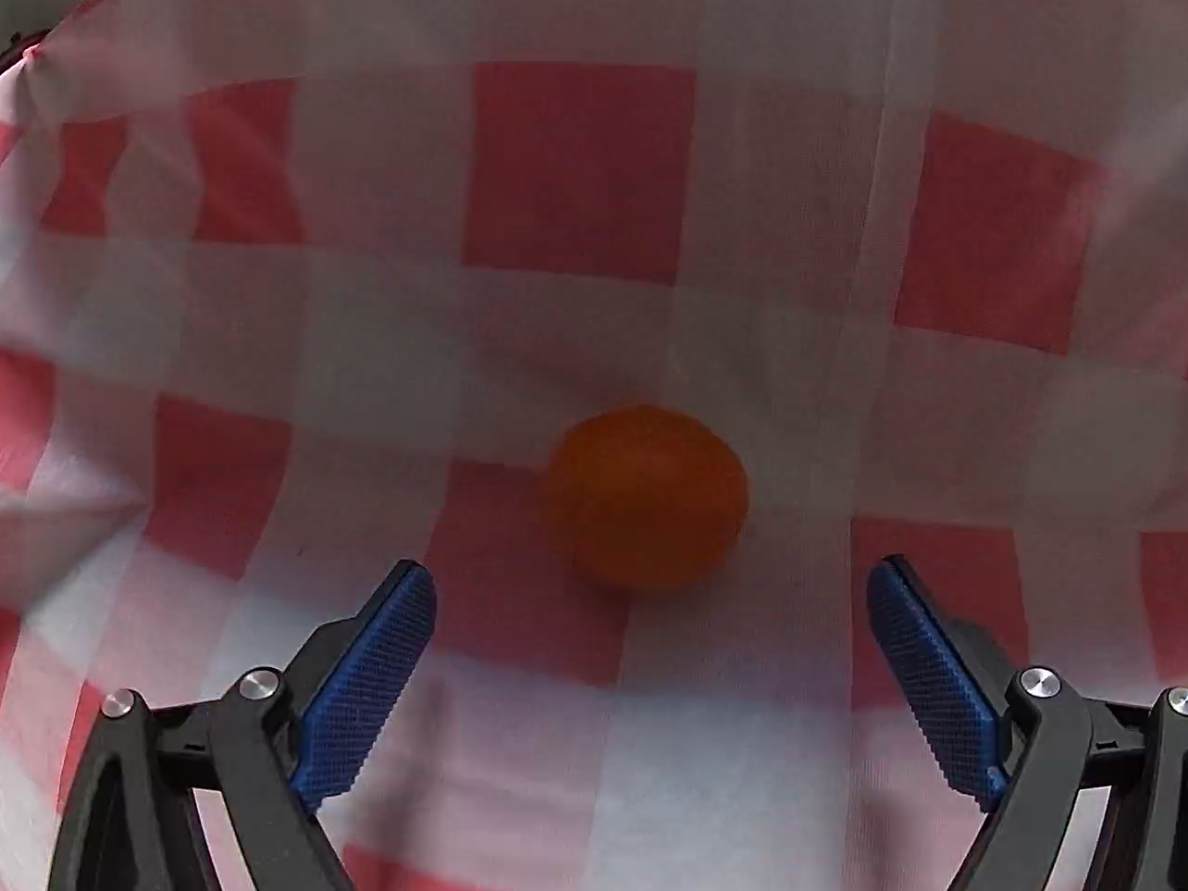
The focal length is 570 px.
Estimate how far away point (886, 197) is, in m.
0.12
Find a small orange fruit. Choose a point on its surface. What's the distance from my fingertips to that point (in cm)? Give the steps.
Where the fingertips would meet: at (653, 559), depth ≈ 13.1 cm
Small orange fruit: at (647, 499), depth ≈ 12.0 cm
Ahead = object depth − fingertip depth = 12.0 − 13.1 = -1.1 cm
Right of the fingertips ≈ -0.1 cm
Down from the fingertips ≈ -1.6 cm
Straight-line distance = √(ahead² + right² + down²) = √((-1.1)² + (-0.1)² + (-1.6)²) = 1.9 cm
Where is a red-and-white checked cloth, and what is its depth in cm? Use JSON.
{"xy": [577, 168], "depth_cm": 13.2}
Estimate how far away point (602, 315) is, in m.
0.15
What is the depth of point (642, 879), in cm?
9.4
